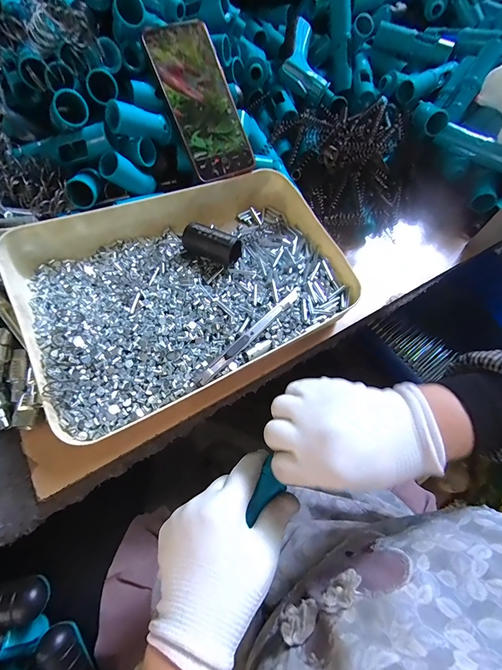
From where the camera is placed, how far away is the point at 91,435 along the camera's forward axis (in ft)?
0.836

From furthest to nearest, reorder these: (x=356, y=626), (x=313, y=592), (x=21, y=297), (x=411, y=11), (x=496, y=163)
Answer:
(x=411, y=11), (x=496, y=163), (x=21, y=297), (x=313, y=592), (x=356, y=626)

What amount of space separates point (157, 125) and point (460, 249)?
1.399 feet

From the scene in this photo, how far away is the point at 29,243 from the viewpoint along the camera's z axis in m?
0.312

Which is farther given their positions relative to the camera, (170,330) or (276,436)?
(170,330)

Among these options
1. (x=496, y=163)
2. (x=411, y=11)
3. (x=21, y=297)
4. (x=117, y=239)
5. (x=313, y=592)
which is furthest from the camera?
(x=411, y=11)

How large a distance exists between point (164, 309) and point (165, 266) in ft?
0.206

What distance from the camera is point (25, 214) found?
30.3 cm

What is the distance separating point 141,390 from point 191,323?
81 mm

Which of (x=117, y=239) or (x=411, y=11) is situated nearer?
(x=117, y=239)

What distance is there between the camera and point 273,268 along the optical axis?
14.43 inches

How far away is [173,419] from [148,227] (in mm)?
229

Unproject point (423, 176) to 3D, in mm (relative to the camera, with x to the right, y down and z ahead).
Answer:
(257, -235, 453)

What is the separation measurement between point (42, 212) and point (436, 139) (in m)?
0.508

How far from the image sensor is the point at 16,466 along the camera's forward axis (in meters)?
0.281

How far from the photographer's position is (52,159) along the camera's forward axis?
0.330 metres

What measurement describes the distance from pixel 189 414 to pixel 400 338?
1.713 ft

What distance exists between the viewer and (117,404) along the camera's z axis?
0.265 m

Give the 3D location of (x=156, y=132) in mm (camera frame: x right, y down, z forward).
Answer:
(-106, -228, 344)

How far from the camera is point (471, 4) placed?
50.4cm

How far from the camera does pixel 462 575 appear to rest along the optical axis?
0.191 metres

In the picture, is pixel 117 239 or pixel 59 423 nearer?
pixel 59 423

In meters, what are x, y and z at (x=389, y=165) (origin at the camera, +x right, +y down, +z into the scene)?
(0.199, -0.243, 0.438)
